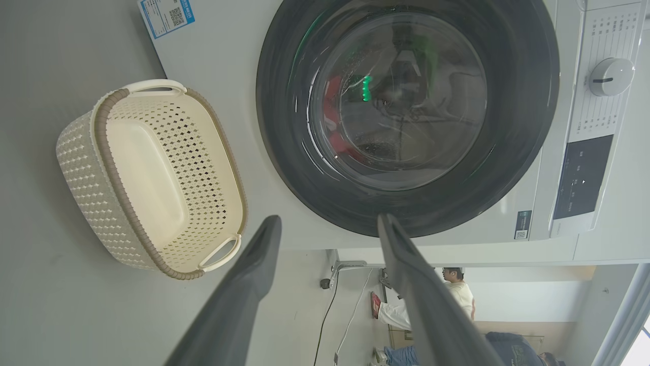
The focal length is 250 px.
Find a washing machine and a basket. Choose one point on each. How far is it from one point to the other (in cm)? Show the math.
Washing machine: pixel (418, 110), depth ≈ 46.4 cm
Basket: pixel (150, 169), depth ≈ 49.5 cm
Offset in the image plane ≈ 54.2 cm
Depth offset = 49.5 − 46.4 = 3.1 cm
Total distance = √(offset in the image plane² + depth offset²) = √(54.2² + 3.1²) = 54.3 cm
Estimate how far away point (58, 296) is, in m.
0.33
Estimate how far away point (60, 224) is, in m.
0.35
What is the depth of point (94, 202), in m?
0.29
